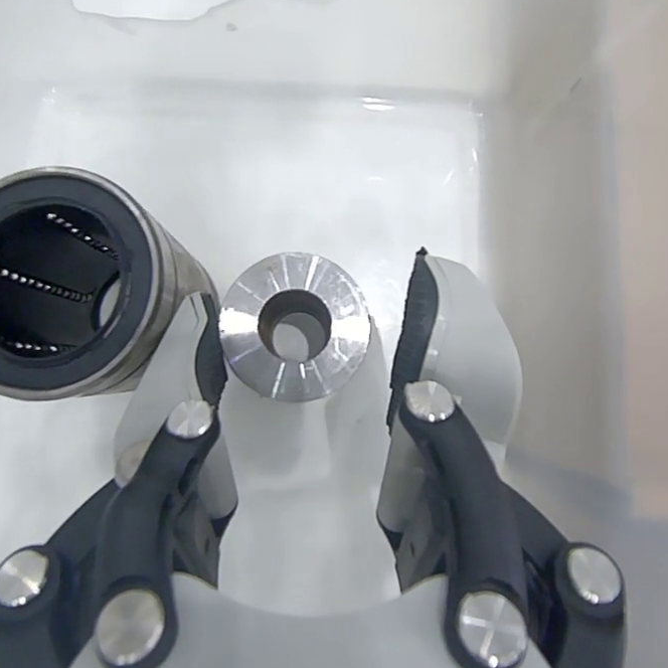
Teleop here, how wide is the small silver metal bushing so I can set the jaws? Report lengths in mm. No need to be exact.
roughly 38 mm

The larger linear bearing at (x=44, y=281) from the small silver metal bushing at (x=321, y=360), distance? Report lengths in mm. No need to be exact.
roughly 75 mm

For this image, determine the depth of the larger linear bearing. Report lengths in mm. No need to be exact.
roughly 125 mm

